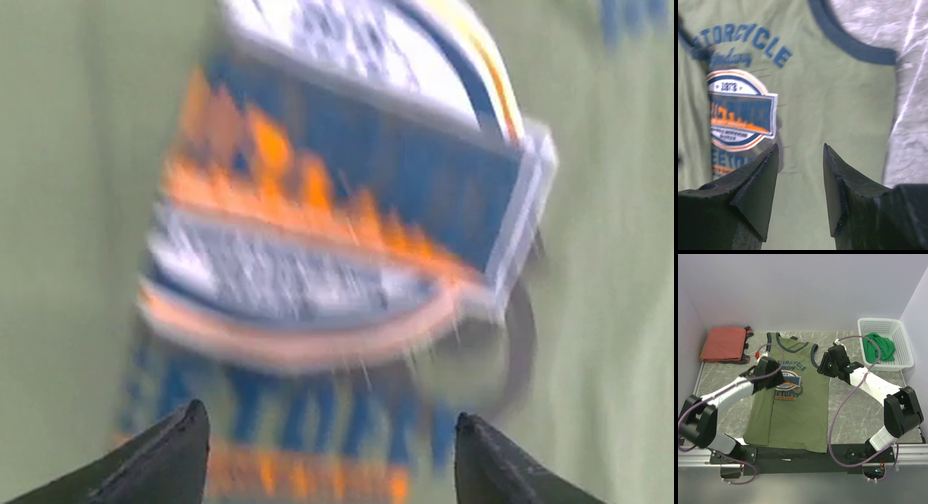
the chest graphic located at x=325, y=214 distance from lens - 223 mm
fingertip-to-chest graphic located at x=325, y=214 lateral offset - 6 mm to the left
